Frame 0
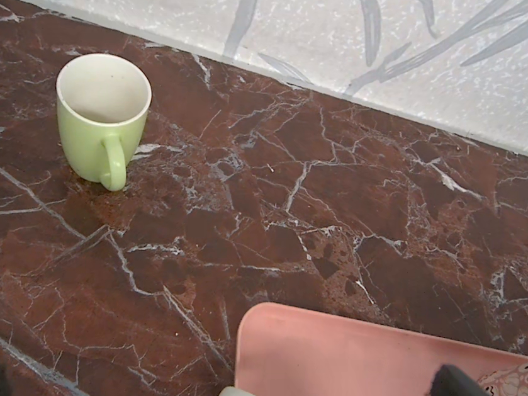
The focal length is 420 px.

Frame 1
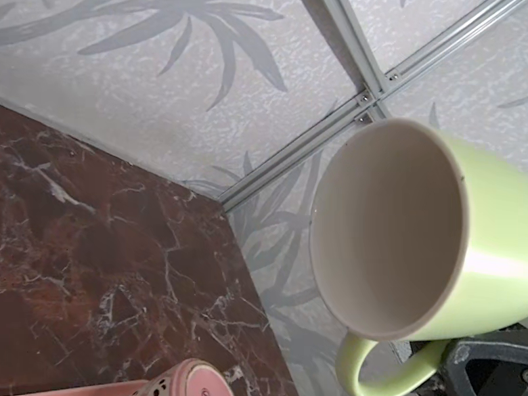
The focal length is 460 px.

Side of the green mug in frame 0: left.
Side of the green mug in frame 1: right.
